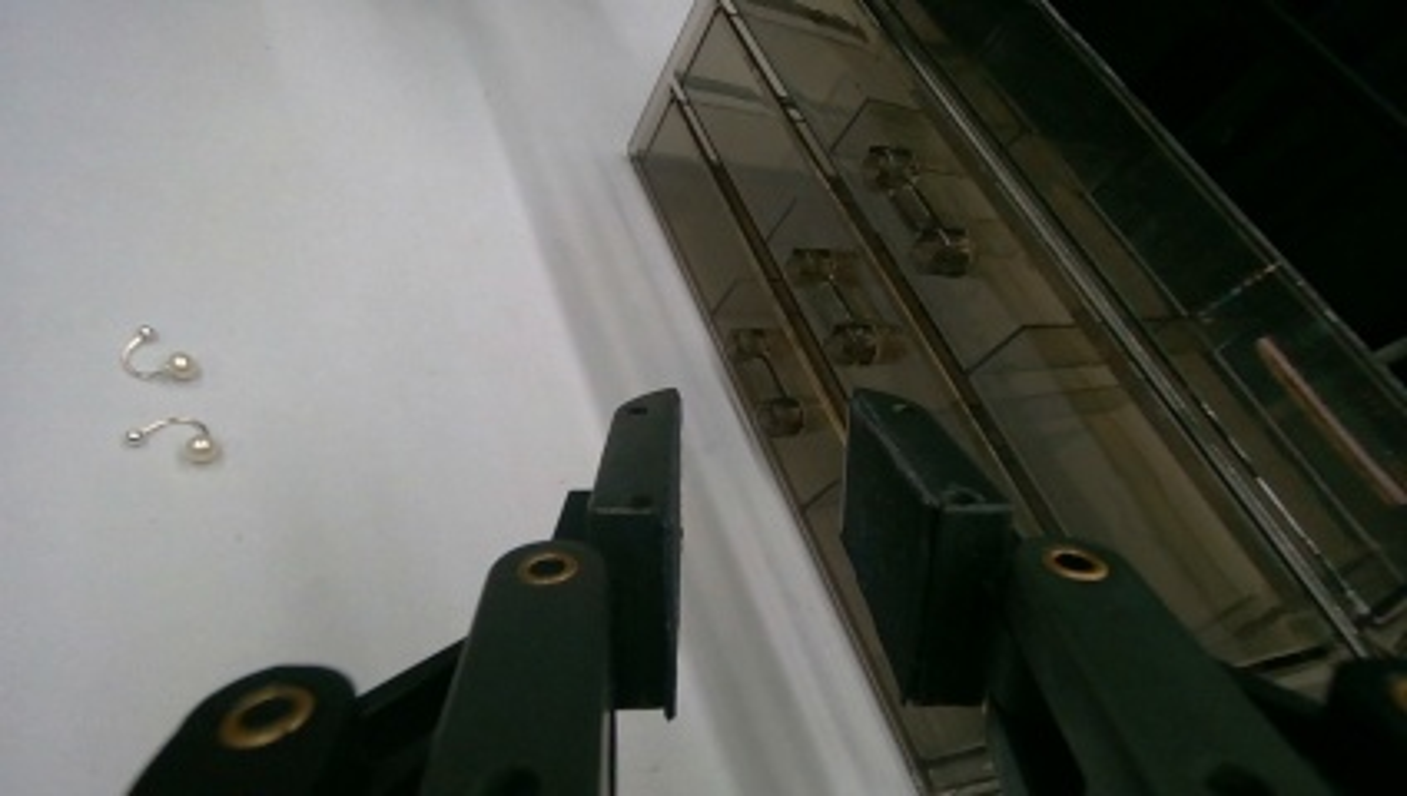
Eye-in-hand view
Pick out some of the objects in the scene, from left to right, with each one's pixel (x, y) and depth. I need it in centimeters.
1. pearl earring: [180, 366], 15.8 cm
2. pearl earring: [204, 449], 15.1 cm
3. transparent plastic drawer organizer: [950, 207], 16.4 cm

